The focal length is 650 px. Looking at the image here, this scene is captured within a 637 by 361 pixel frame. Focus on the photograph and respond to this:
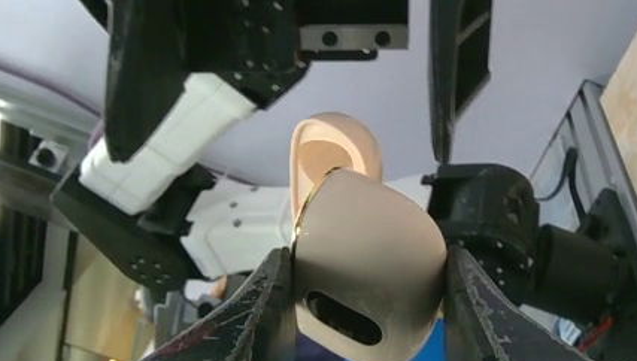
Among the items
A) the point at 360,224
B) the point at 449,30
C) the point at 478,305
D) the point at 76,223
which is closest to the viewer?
the point at 478,305

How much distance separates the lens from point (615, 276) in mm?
437

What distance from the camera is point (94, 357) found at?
4170mm

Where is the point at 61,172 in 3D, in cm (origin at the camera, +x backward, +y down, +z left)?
(-80.4, -1.0, 30.1)

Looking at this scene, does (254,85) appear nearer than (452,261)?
No

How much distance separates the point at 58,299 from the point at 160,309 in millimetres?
3853

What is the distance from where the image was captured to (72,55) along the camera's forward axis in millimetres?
835

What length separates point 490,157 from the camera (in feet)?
2.504

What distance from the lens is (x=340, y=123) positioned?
0.496 ft

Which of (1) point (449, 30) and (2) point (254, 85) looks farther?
(2) point (254, 85)

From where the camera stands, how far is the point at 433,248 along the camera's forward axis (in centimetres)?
13.0

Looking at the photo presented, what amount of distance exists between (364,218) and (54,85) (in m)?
0.820

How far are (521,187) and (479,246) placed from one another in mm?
58

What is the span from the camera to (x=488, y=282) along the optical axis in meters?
0.117

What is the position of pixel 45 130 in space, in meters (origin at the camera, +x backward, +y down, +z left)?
(-0.862, -0.064, 0.343)

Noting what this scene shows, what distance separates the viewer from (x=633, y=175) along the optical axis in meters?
0.501

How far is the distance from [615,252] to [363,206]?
0.386 meters

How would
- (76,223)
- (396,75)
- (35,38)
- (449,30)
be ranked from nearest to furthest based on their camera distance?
1. (449,30)
2. (76,223)
3. (396,75)
4. (35,38)

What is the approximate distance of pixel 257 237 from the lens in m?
0.489

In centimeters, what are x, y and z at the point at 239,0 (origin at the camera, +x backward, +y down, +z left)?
(-23.2, -6.4, 2.7)

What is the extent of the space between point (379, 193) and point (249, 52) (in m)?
0.124

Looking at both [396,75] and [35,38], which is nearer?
[396,75]

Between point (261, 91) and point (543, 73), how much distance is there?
43.3 centimetres
